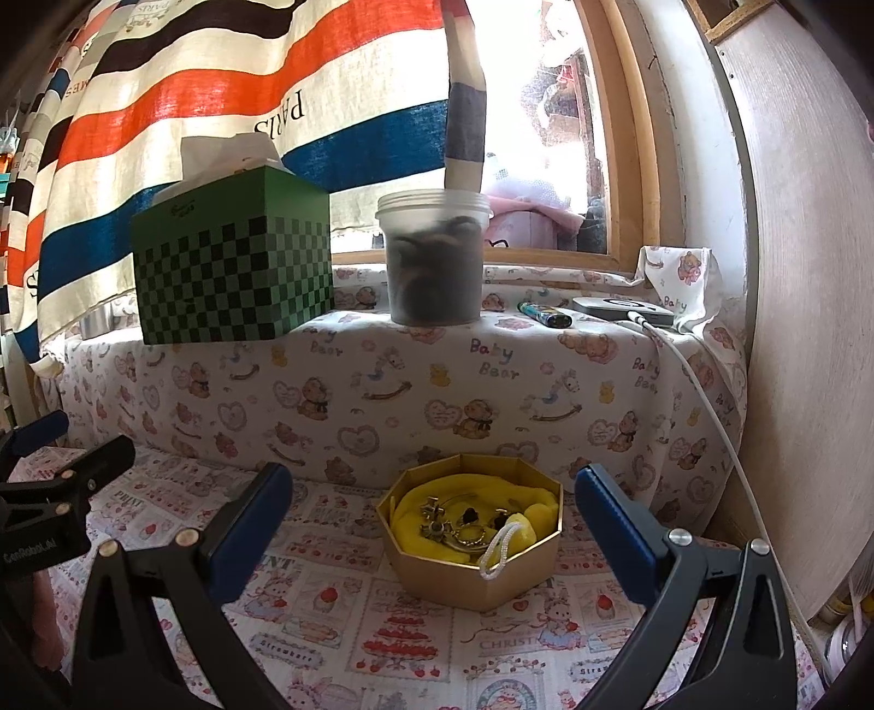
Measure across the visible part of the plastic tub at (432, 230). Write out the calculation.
True size: about 7.6 cm
Edge pixels: (386, 257), (482, 257)
Size in the image = 482 - 386 = 96 px
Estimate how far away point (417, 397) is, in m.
0.256
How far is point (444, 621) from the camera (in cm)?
15.2
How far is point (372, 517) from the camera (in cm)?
24.7
